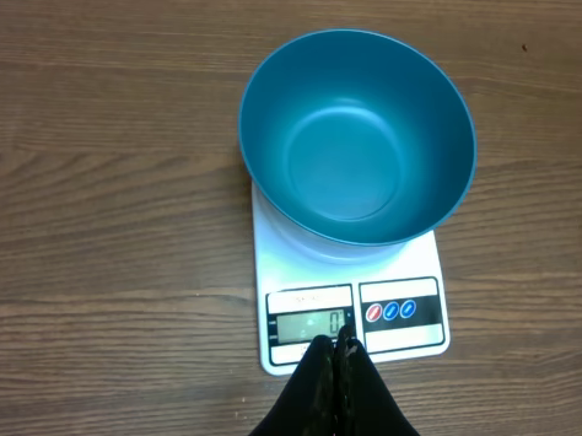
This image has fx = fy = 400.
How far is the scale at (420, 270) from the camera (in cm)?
32.6
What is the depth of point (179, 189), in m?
0.339
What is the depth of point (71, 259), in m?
0.306
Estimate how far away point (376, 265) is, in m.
0.325
